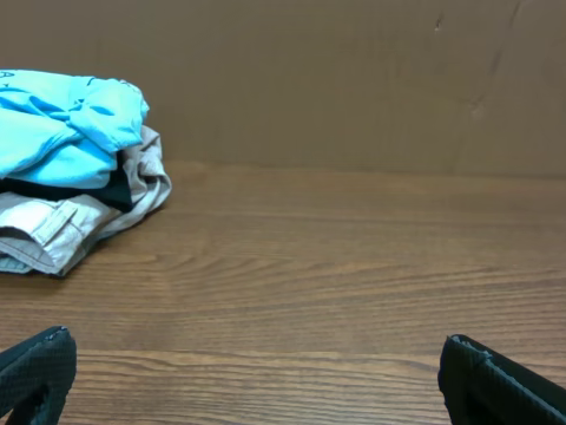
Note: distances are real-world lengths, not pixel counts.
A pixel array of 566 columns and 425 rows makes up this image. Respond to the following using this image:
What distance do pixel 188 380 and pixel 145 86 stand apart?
421 mm

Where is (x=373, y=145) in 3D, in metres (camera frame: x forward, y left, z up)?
(0.617, -0.142, 0.106)

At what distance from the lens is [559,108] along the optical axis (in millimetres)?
610

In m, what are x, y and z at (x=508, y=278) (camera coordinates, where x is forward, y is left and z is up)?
(0.421, -0.240, -0.070)

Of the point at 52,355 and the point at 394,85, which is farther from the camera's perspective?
the point at 394,85

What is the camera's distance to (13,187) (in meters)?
0.325

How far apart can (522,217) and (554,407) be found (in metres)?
0.561

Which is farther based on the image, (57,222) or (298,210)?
(298,210)

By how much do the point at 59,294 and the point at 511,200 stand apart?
0.608 meters

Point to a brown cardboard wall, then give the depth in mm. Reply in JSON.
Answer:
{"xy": [355, 82], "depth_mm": 557}

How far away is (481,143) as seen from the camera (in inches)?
24.88

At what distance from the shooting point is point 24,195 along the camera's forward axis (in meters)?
0.328

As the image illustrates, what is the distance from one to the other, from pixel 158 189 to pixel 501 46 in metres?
0.506

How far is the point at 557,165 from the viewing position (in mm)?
669

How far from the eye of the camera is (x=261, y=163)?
2.031 ft

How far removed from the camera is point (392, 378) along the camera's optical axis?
0.963 ft

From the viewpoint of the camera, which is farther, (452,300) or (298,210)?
(298,210)

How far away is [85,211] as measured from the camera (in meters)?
0.347
